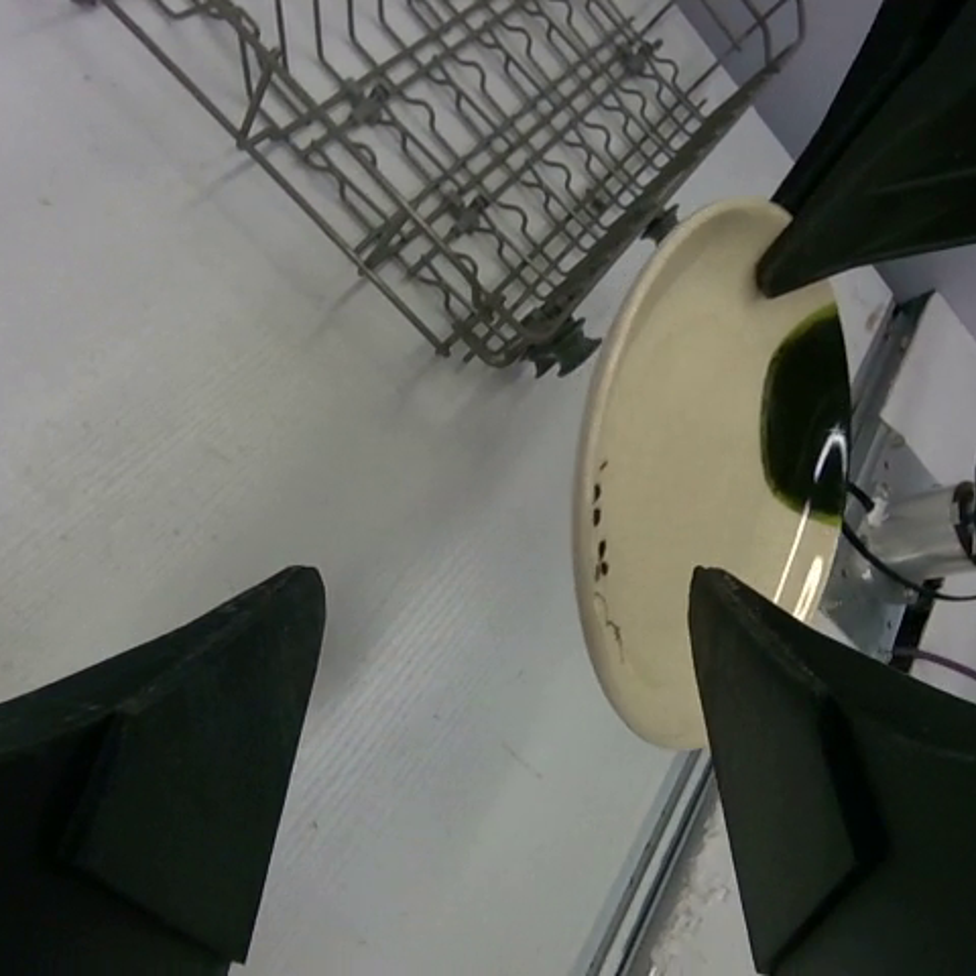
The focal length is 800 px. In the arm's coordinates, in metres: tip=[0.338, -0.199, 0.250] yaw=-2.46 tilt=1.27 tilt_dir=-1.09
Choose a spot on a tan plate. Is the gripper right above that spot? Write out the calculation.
Tan plate: at (720, 385)
Where the gripper would land: (224, 689)
Gap right in the image ≈ 0.083 m
Gap up in the image ≈ 0.072 m
Image right, in the arm's axes = (cos(yaw), sin(yaw)) = (cos(-2.46), sin(-2.46)) = (-0.777, -0.630)
Image up, in the arm's axes = (-sin(yaw), cos(yaw)) = (0.630, -0.777)
Move = gap right × image right + gap up × image up = 0.083 × (-0.777, -0.630) + 0.072 × (0.630, -0.777) = (-0.019, -0.108) m
Target = tip + move = (0.338, -0.199) + (-0.019, -0.108) = (0.319, -0.307) m
Distance to move = √((-0.019)² + (-0.108)²) = 0.110 m
Lined up (within 0.02 m)? 0.110 ≥ 0.02, so no
